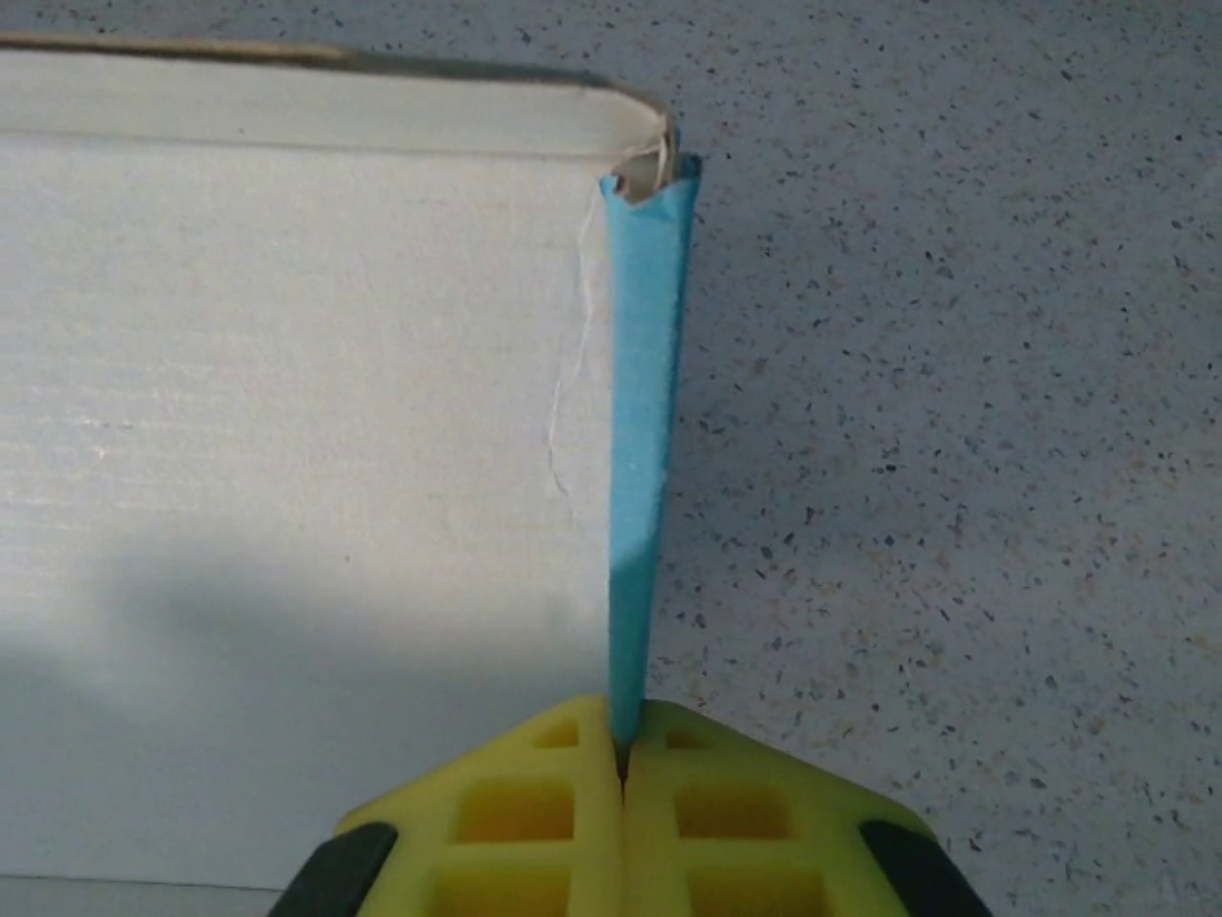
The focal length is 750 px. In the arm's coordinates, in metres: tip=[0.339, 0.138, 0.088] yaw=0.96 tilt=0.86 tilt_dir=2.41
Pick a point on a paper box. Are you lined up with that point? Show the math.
Paper box: pixel (340, 306)
Going straight down, the gripper lands at: (576, 757)
Offset right in the picture ≈ -0.035 m
Offset up in the picture ≈ 0.047 m
Picture right, in the arm's axes = (cos(yaw), sin(yaw)) = (cos(0.96), sin(0.96)) = (0.574, 0.819)
Picture up, in the arm's axes = (-sin(yaw), cos(yaw)) = (-0.819, 0.574)
Move = offset right × picture right + offset up × picture up = -0.035 × (0.574, 0.819) + 0.047 × (-0.819, 0.574) = (-0.059, -0.002) m
Target = tip + move = (0.339, 0.138) + (-0.059, -0.002) = (0.280, 0.136) m
Distance to move = √((-0.059)² + (-0.002)²) = 0.059 m
Lined up (within 0.02 m)? 0.059 ≥ 0.02, so no
